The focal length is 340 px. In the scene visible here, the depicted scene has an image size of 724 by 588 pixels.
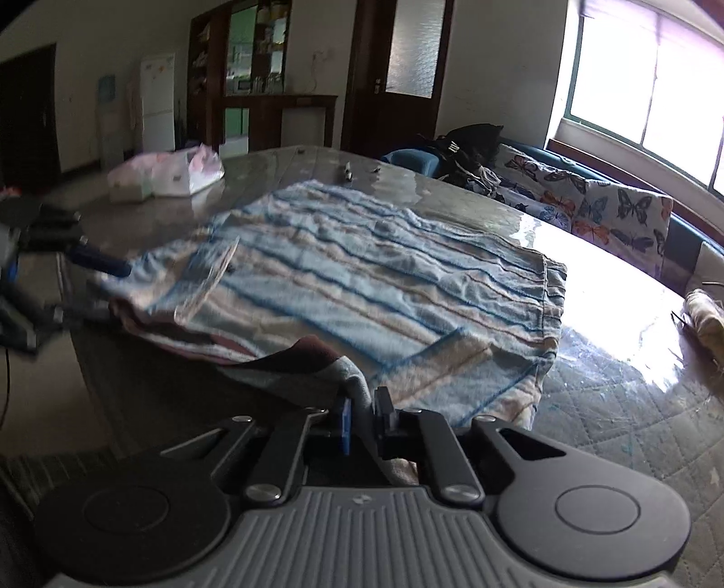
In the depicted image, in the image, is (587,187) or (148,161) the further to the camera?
(587,187)

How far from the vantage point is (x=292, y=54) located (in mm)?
2506

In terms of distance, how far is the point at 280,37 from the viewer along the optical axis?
2.68 m

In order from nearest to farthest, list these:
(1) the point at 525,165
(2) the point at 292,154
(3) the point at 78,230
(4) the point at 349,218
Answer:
(3) the point at 78,230
(4) the point at 349,218
(2) the point at 292,154
(1) the point at 525,165

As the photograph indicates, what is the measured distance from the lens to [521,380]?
0.707 feet

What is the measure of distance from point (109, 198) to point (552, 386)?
72.1 cm

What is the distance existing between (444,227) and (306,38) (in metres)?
3.18

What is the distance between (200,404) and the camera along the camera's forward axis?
18.8 centimetres

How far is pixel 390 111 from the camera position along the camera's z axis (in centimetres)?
244.1

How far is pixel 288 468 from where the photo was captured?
65mm

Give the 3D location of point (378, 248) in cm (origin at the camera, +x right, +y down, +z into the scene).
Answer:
(1.8, -7.4, 37.2)

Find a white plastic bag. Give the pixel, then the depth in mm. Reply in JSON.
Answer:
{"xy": [172, 174], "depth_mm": 451}

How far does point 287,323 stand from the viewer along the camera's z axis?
0.25 metres

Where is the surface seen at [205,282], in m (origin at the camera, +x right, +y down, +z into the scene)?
(-0.136, -0.027, 0.269)

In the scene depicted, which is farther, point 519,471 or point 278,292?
point 278,292

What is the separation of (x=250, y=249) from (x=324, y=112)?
2870 mm

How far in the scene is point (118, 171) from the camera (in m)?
0.42

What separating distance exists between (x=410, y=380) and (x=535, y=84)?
2257 millimetres
